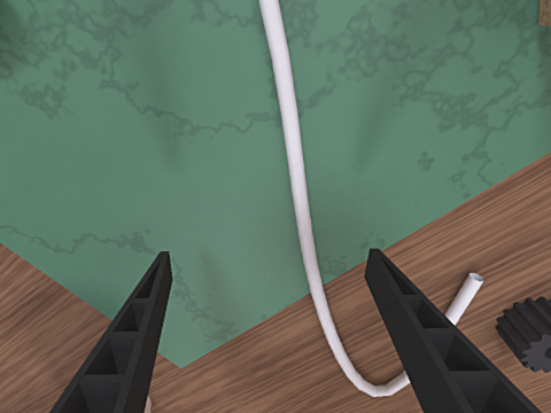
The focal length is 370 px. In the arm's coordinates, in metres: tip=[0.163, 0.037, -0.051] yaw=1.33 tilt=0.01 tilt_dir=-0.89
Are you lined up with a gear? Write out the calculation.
Gear: at (543, 332)
Where the gripper would land: (263, 212)
Gap right in the image ~ 0.129 m
Gap up in the image ~ -0.055 m
Image right, in the arm's axes = (cos(yaw), sin(yaw)) = (cos(1.33), sin(1.33)) = (0.238, 0.971)
Image up, in the arm's axes = (-sin(yaw), cos(yaw)) = (-0.971, 0.238)
Move = gap right * image right + gap up * image up = 0.129 * (0.238, 0.971) + (-0.055) * (-0.971, 0.238) = (0.084, 0.112) m
Goal = tip + move = (0.163, 0.037) + (0.084, 0.112) = (0.247, 0.149) m
Length of the move = sqrt(0.084**2 + 0.112**2) = 0.140 m
Lined up (within 0.02 m)? 0.140 >= 0.02, so no
